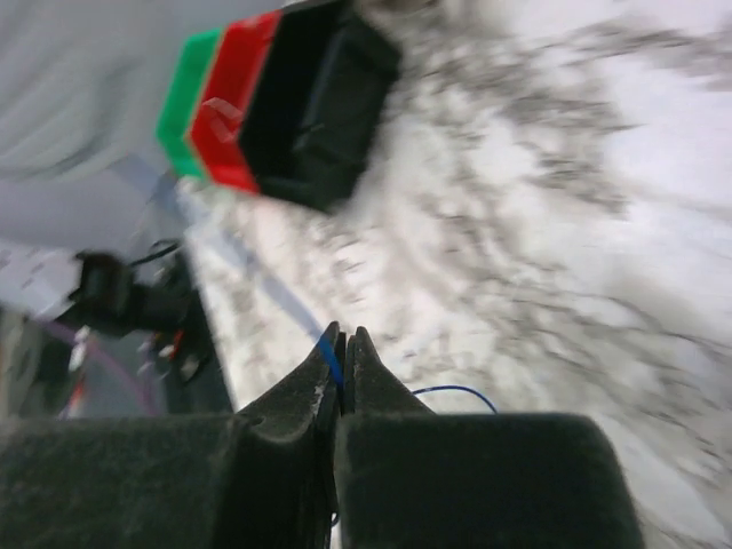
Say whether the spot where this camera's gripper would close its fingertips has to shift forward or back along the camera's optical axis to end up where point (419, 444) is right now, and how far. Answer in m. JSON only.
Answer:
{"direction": "back", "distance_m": 0.118}

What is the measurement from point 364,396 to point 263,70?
1.403ft

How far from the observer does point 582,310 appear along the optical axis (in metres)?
0.262

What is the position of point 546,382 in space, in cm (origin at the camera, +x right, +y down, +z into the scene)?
(10.6, 6.3, 26.7)

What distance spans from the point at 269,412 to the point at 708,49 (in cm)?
30.6

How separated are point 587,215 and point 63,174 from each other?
2.480 feet

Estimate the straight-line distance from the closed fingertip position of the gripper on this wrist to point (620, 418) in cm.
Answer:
17.4

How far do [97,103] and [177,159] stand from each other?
16.3cm

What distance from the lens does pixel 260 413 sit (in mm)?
77

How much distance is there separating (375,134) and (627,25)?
211mm

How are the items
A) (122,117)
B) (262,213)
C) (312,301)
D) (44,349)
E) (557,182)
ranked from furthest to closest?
(44,349) > (122,117) > (262,213) > (312,301) > (557,182)

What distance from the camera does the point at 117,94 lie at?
64.9cm

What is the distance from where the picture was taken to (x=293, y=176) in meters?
0.483

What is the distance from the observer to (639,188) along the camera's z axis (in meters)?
0.255

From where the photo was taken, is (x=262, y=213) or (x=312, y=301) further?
(x=262, y=213)

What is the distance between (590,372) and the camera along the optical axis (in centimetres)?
25.1

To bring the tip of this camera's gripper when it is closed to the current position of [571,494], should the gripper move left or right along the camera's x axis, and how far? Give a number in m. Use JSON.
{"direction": "right", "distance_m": 0.019}

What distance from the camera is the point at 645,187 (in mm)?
253

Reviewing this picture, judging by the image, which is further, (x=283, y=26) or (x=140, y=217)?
(x=140, y=217)

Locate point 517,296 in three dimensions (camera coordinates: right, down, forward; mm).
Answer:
(96, 12, 291)

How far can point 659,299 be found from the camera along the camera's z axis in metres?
0.236

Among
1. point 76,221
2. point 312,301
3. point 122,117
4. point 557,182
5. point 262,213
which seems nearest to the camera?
point 557,182

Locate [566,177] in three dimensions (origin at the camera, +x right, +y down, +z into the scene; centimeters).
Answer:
(12.7, -6.4, 28.6)

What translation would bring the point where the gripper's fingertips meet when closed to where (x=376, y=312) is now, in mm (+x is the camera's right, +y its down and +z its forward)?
(12, 9, 221)

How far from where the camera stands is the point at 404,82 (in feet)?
1.345

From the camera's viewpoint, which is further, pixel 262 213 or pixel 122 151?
pixel 122 151

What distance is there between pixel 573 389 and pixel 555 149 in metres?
0.155
